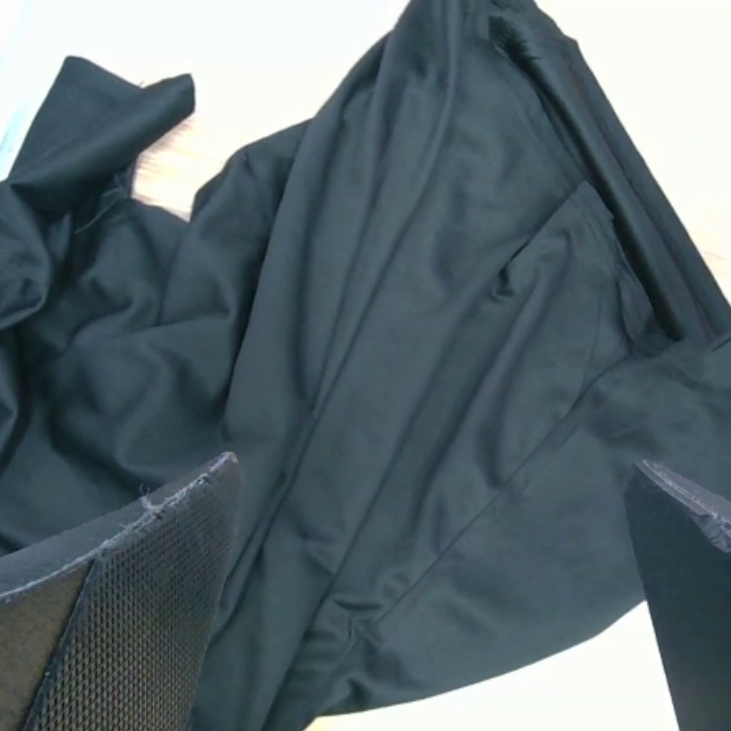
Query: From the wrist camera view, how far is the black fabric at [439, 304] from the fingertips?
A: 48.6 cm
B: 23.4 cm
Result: B
